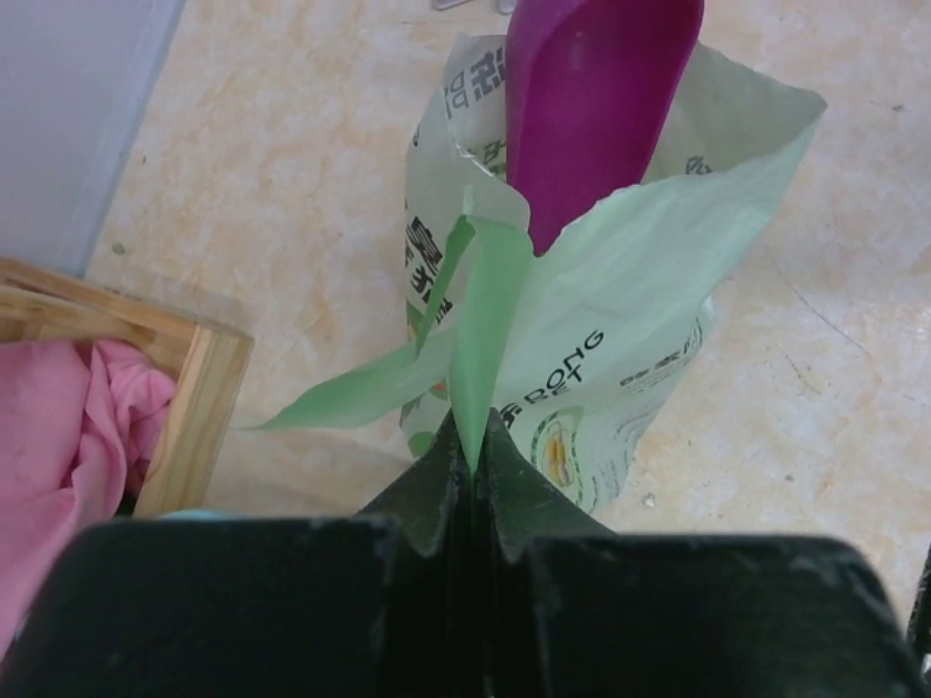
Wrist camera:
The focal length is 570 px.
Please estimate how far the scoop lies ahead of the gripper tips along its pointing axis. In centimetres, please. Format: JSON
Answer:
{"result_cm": 10.1}
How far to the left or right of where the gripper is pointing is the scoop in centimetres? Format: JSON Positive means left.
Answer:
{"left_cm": -3.7}
